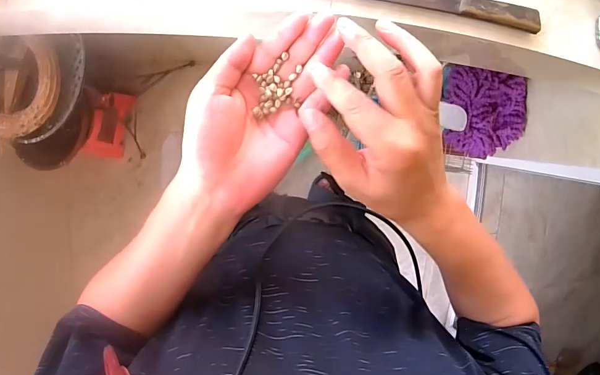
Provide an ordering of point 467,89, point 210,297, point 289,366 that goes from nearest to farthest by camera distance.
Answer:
point 289,366 < point 210,297 < point 467,89

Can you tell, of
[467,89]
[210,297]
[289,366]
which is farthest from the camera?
[467,89]

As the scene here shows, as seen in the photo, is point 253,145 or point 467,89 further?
point 467,89

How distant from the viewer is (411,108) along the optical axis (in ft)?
0.80

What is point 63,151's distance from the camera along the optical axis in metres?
1.09

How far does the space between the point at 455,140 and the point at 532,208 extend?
1.07m

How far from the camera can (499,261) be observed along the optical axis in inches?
12.75

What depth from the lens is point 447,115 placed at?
0.89 m

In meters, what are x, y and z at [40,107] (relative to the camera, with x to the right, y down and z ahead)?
(-0.574, -0.159, 0.679)

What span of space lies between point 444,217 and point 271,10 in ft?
0.97

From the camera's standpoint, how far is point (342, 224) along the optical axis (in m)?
0.49

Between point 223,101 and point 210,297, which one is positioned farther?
point 210,297

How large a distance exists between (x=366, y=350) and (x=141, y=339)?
20.0cm

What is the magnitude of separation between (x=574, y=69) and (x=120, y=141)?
60.73 inches

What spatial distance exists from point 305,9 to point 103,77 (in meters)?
1.18

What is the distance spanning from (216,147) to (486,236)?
0.819ft

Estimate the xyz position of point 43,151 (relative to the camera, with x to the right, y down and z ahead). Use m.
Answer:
(-0.845, -0.095, 1.035)

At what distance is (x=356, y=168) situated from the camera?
0.900 ft

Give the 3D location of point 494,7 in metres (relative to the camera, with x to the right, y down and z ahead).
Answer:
(0.233, -0.203, 0.365)

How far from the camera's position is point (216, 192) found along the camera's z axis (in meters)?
0.27

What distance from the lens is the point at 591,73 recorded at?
594mm

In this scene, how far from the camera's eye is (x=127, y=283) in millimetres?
303
